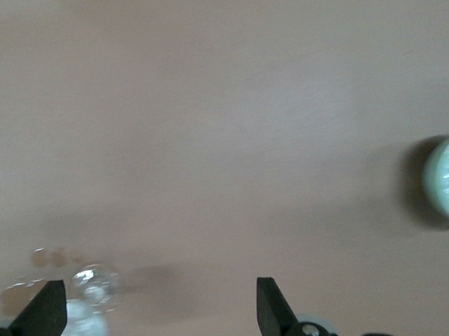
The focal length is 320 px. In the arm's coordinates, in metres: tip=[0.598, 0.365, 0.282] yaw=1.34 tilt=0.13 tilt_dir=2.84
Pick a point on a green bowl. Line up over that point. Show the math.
Green bowl: at (436, 167)
Where the gripper would land: (171, 212)
Error right in the picture: about 0.336 m
Error up in the picture: about 0.058 m
Picture right, in the arm's axes = (cos(yaw), sin(yaw)) = (cos(1.34), sin(1.34)) = (0.229, 0.973)
Picture up, in the arm's axes = (-sin(yaw), cos(yaw)) = (-0.973, 0.229)
Move = error right * picture right + error up * picture up = 0.336 * (0.229, 0.973) + 0.058 * (-0.973, 0.229) = (0.021, 0.340) m
New position = tip + move = (0.598, 0.365) + (0.021, 0.340) = (0.619, 0.705) m
Length of the move = sqrt(0.021^2 + 0.340^2) = 0.341 m
Already lined up (within 0.02 m)? 0.341 >= 0.02, so no
